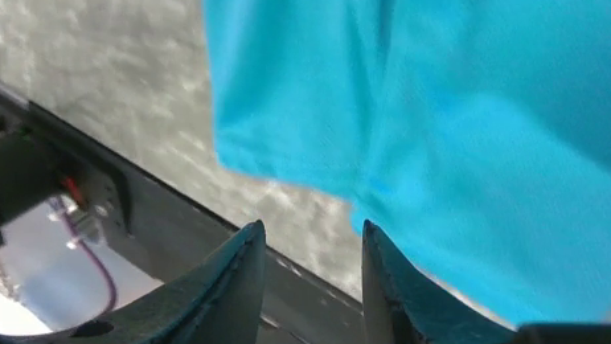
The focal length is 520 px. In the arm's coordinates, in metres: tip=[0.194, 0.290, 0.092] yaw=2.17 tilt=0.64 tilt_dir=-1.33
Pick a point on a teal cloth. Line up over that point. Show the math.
Teal cloth: at (486, 48)
Spot straight below the gripper: (428, 122)
Gap right in the image ≈ 0.015 m
Gap up in the image ≈ 0.033 m
Image right, in the arm's axes = (cos(yaw), sin(yaw)) = (cos(2.17), sin(2.17)) = (-0.564, 0.826)
Image up, in the arm's axes = (-sin(yaw), cos(yaw)) = (-0.826, -0.564)
Move = gap right × image right + gap up × image up = 0.015 × (-0.564, 0.826) + 0.033 × (-0.826, -0.564) = (-0.036, -0.006) m
Goal = tip + move = (0.194, 0.290) + (-0.036, -0.006) = (0.158, 0.284) m
Length of the move = √((-0.036)² + (-0.006)²) = 0.036 m
Lined up before the move (within 0.02 m)? 0.036 ≥ 0.02, so no
